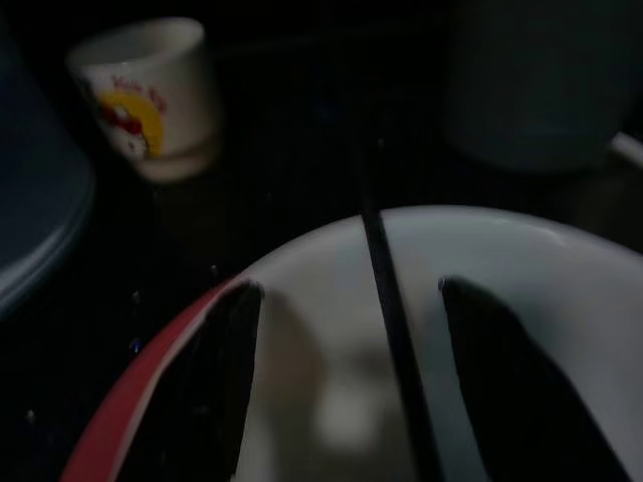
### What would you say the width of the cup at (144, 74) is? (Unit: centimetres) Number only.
7.7

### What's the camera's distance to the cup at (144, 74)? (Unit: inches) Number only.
9.1

